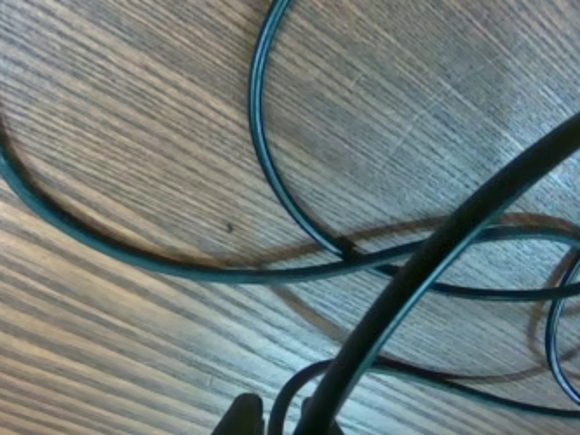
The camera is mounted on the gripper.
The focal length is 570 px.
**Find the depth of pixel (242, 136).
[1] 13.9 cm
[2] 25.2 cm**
[1] 13.9 cm

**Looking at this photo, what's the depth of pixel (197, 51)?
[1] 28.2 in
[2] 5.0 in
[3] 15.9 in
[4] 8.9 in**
[2] 5.0 in

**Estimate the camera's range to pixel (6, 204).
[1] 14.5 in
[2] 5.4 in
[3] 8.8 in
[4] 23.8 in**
[2] 5.4 in

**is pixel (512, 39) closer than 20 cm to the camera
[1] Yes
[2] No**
[1] Yes

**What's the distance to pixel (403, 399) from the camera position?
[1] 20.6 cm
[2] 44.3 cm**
[1] 20.6 cm

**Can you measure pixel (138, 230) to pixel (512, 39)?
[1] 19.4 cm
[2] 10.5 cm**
[2] 10.5 cm

